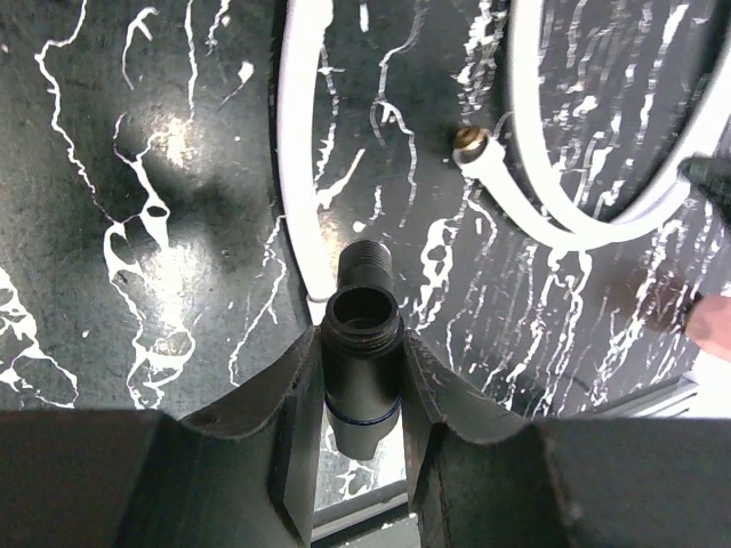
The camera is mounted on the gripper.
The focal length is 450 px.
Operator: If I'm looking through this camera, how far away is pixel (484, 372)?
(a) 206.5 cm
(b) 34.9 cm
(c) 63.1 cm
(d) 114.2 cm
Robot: b
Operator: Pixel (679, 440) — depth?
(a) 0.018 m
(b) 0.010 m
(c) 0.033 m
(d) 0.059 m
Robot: c
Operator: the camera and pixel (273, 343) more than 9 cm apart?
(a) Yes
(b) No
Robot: a
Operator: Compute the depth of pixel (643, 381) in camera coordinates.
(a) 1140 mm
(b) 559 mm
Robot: b
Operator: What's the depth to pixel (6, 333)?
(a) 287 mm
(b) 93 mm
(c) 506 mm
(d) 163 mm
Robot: d
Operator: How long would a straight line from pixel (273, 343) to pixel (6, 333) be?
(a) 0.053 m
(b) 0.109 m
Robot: b
